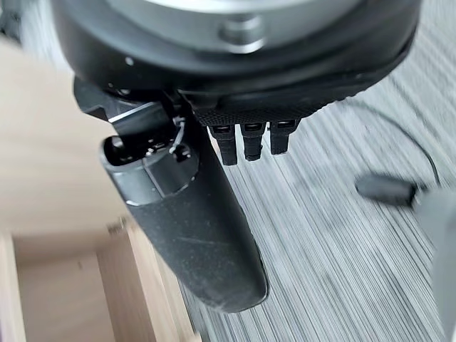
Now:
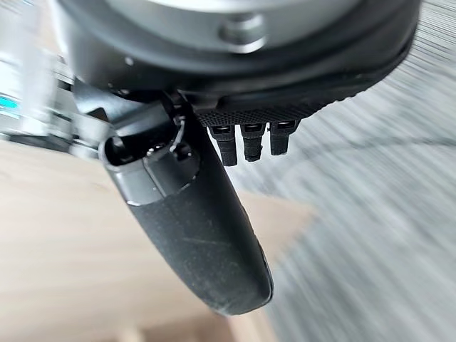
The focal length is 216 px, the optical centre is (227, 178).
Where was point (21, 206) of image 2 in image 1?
out of view
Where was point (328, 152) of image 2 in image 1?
hidden
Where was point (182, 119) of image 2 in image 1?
on the gripper
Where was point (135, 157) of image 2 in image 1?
on the gripper
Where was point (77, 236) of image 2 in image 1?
out of view
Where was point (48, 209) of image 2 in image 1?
out of view
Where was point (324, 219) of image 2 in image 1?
hidden
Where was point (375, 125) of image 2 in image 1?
hidden
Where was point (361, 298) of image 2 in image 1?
hidden
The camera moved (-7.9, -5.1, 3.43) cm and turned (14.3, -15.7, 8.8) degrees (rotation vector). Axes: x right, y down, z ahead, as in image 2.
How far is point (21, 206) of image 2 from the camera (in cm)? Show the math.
In image 1: out of view, so can't triangulate
Estimated depth ≈ 22.6 cm
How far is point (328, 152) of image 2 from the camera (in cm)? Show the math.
In image 1: hidden, so can't triangulate
Estimated depth ≈ 66.3 cm
